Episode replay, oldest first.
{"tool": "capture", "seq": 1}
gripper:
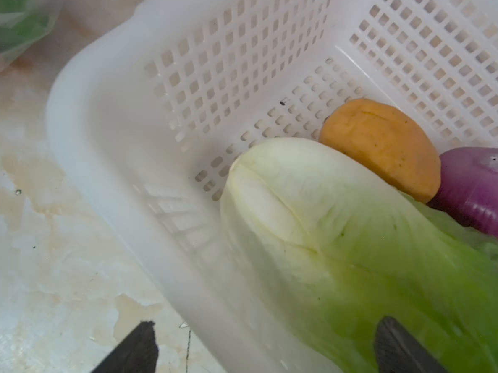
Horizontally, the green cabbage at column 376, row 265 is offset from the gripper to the right.
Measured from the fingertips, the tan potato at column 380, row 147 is 13.7cm away.
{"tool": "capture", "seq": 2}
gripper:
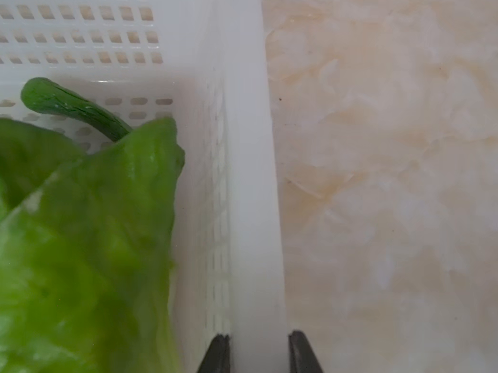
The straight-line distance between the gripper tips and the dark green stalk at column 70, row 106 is 16.6cm.
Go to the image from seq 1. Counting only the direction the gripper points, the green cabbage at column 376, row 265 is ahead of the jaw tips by 3.4cm.
